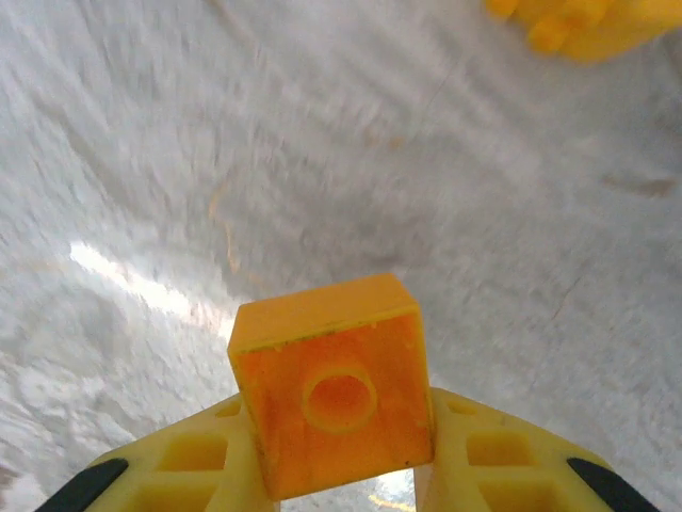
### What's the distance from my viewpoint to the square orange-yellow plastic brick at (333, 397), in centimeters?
7.3

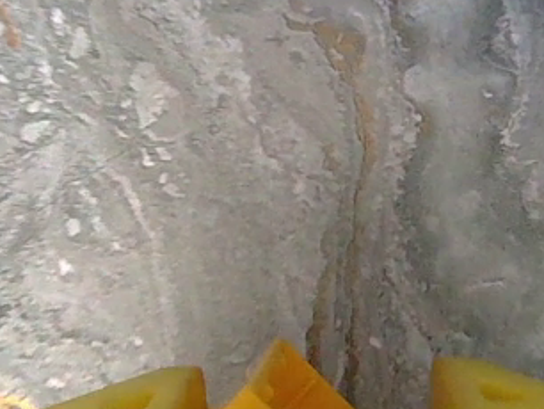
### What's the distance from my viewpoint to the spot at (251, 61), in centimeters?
11.8

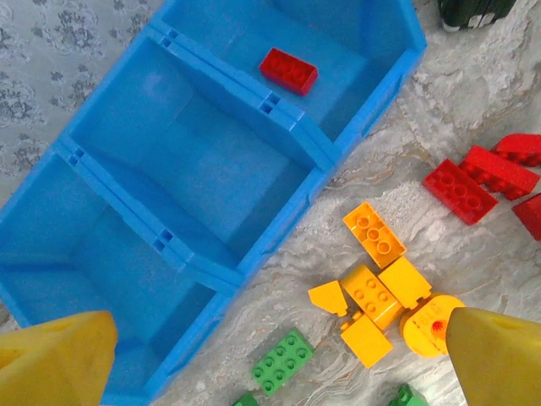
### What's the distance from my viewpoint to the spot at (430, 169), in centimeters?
35.7

